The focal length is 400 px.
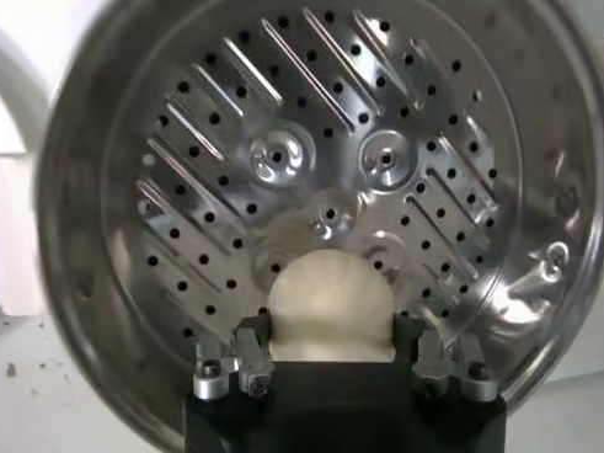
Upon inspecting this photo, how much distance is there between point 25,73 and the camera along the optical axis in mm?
349

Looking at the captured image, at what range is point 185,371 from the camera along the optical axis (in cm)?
27.2

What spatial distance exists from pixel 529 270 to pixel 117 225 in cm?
27.0

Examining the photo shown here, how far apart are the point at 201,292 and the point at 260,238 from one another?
5.3 centimetres

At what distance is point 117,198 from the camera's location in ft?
0.789

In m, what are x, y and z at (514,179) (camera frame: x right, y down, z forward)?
(0.152, -0.034, 0.282)

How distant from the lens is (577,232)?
0.236 meters

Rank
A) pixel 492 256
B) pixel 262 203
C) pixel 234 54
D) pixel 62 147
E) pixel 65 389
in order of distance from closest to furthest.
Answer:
pixel 62 147
pixel 234 54
pixel 262 203
pixel 492 256
pixel 65 389

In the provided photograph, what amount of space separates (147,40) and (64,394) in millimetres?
385

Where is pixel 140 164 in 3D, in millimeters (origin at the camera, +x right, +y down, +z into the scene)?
(-95, -37, 241)

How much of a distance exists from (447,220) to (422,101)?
8.4 centimetres

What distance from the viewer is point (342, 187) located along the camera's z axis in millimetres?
264

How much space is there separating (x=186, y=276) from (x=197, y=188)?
0.058 m

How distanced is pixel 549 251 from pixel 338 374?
0.182m

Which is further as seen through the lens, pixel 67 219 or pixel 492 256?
pixel 492 256

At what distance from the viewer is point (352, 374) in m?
0.157

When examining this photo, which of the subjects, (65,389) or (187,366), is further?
(65,389)

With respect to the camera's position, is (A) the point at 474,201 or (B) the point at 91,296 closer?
(B) the point at 91,296

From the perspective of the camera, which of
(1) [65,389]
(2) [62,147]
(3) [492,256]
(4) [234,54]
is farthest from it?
(1) [65,389]

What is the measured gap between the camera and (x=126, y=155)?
23.6cm

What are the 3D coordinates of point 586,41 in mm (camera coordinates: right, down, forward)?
(140, -91, 193)

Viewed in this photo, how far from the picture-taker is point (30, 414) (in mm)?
420

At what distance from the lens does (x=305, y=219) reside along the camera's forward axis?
265 mm
